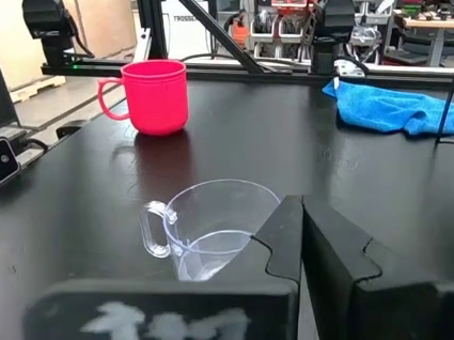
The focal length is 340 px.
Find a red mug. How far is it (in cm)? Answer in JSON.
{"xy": [153, 79], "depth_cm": 44.5}
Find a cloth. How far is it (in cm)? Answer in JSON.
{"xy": [384, 110], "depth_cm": 53.8}
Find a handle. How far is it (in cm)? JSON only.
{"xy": [120, 119], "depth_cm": 49.9}
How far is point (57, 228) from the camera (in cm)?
31.6
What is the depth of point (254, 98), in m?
0.645
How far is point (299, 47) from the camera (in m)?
2.338
